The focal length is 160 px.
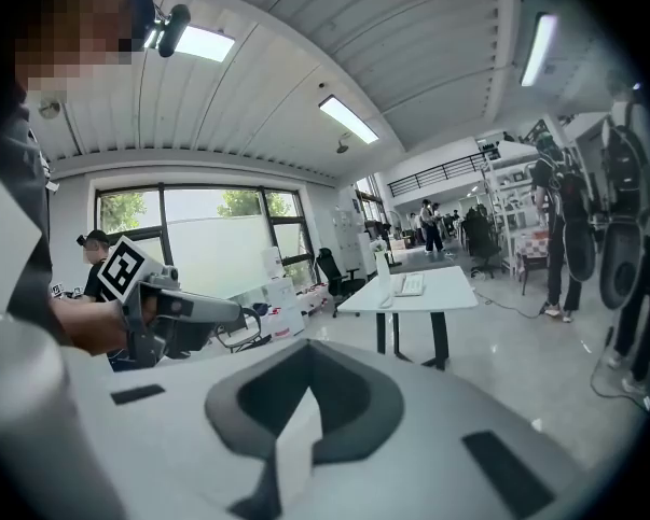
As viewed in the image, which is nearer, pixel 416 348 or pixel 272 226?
pixel 416 348

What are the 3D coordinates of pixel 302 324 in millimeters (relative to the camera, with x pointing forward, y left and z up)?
(2375, 339, -993)

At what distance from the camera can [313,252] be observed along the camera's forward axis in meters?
3.68

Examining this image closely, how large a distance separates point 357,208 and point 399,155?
1994mm

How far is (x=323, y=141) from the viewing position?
8.038 feet

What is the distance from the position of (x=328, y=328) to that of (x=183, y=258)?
2.28m

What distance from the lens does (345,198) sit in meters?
4.54

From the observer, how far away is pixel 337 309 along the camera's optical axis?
0.95 meters

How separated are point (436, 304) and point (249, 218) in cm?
284.0

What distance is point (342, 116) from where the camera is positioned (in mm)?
1549

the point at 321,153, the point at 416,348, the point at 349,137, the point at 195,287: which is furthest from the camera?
the point at 321,153

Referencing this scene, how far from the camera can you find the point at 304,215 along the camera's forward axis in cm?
357.4

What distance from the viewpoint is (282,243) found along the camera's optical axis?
3166 mm

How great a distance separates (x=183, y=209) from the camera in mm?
1806

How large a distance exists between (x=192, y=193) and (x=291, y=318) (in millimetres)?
2415

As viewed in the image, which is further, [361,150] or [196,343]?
[361,150]

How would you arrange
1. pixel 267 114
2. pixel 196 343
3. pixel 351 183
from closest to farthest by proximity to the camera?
1. pixel 196 343
2. pixel 267 114
3. pixel 351 183

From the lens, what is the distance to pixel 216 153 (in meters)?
1.82

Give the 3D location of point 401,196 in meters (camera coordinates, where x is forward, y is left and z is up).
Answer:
(5.519, -2.812, 2.317)

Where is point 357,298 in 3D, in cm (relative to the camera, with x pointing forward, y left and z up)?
(103.0, -21.0, -25.0)

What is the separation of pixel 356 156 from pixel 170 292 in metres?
3.94

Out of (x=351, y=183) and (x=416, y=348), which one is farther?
(x=351, y=183)

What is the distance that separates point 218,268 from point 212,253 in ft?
0.79
